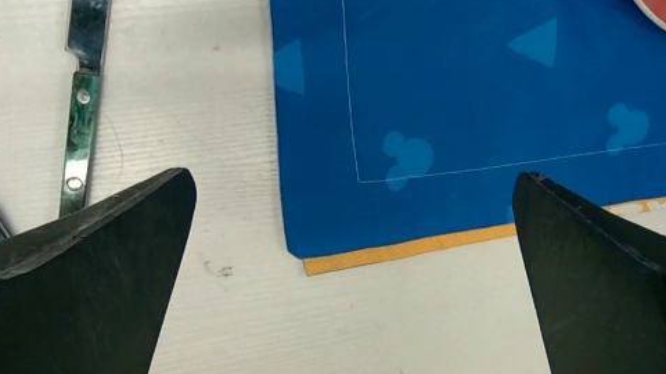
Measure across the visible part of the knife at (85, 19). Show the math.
Real size ≈ 1.7 cm
Edges: (70, 17), (107, 22)
Apparent size = sqrt((107 - 70)^2 + (22 - 17)^2) = 37 px
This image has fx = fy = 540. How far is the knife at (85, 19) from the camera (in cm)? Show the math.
Distance from the camera = focal length * real size / apparent size = 540 * 1.7 / 37 = 24.8 cm
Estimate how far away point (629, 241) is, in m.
0.092
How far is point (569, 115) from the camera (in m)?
0.350
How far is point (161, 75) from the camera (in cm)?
28.0
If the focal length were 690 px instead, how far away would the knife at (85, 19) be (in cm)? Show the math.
Distance from the camera = focal length * real size / apparent size = 690 * 1.7 / 37 = 31.7 cm
